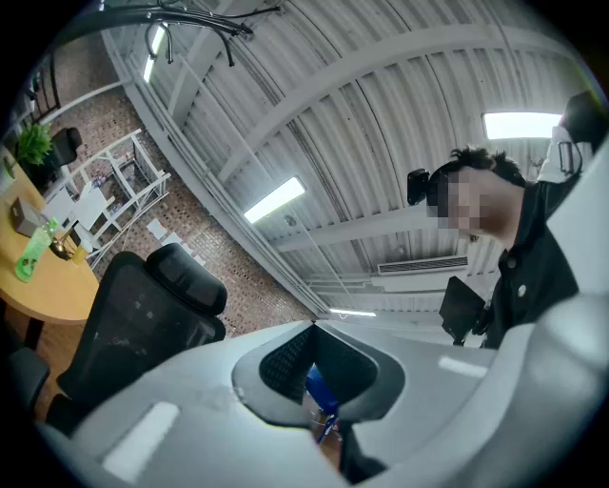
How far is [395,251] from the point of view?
2.142 metres

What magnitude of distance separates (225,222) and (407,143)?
3029 millimetres

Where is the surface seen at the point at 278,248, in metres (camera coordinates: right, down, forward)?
(-0.619, 0.037, 2.909)

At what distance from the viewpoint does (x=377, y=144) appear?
1.263 m

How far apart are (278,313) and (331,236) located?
225.8cm

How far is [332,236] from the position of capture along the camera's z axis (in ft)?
7.071

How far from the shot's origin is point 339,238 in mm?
2124

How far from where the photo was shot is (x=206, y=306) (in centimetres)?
48.7

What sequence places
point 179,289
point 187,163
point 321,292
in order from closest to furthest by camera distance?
point 179,289, point 187,163, point 321,292

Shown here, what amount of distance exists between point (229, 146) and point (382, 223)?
2.594 m

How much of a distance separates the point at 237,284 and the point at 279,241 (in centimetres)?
120.4

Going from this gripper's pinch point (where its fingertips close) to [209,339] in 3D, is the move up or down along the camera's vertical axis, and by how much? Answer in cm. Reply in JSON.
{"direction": "down", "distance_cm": 33.7}

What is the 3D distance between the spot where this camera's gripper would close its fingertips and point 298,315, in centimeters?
396.2

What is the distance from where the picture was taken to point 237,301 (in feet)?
8.204

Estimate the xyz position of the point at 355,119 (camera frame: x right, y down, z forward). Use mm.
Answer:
(485, -1318, 1169)

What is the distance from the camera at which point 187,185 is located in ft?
6.628

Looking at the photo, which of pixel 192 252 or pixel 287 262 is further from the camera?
pixel 287 262

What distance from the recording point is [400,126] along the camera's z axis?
3.408 feet

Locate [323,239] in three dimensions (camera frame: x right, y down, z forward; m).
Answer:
(0.230, -0.108, 2.262)

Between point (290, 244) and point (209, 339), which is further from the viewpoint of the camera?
point (290, 244)

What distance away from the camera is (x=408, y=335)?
8.967ft

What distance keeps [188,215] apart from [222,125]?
62.60 inches

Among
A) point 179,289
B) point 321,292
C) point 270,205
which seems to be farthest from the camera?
point 321,292

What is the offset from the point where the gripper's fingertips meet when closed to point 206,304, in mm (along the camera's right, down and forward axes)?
(-423, 182, 378)

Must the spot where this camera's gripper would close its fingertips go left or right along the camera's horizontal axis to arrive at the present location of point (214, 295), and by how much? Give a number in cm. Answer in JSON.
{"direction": "left", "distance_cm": 39.9}

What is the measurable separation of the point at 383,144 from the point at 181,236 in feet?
10.223

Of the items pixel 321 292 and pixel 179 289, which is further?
pixel 321 292
